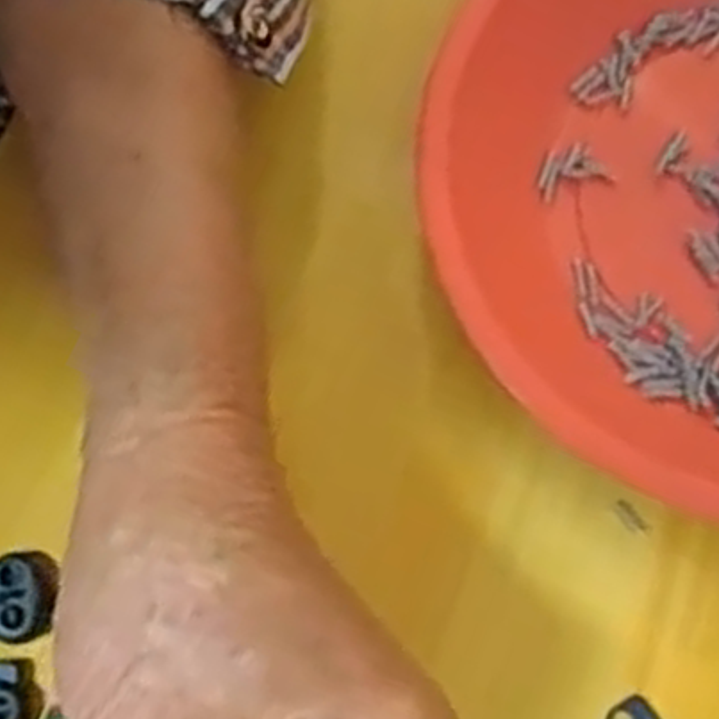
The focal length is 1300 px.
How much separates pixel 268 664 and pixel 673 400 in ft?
0.47

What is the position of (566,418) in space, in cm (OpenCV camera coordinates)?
(5.2, 1.5, 32.2)

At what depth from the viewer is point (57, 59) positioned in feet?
1.06

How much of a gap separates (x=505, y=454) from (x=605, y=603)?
0.152 feet

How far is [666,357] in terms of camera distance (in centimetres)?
34.5

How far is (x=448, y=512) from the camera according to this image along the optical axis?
343 mm

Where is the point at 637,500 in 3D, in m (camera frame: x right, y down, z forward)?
(0.073, 0.037, 0.336)

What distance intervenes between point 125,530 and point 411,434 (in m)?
0.11

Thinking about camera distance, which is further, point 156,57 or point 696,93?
point 696,93

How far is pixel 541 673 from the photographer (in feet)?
1.07

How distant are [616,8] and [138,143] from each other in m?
0.16

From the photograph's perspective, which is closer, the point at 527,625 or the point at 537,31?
the point at 527,625

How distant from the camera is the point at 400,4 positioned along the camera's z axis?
0.40 meters

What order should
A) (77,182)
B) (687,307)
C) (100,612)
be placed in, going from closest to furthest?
(100,612) < (77,182) < (687,307)

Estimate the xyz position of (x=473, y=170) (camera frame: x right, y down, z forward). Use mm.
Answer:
(31, -51, 348)

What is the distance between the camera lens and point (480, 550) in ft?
1.11

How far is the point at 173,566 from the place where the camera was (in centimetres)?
25.4

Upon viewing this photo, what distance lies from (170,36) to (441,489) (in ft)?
0.44

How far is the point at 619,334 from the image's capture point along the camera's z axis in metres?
0.35

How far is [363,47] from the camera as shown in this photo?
0.40 meters

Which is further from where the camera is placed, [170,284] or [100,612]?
[170,284]

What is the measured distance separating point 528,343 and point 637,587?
6.8 centimetres

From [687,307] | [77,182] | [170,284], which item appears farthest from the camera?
[687,307]
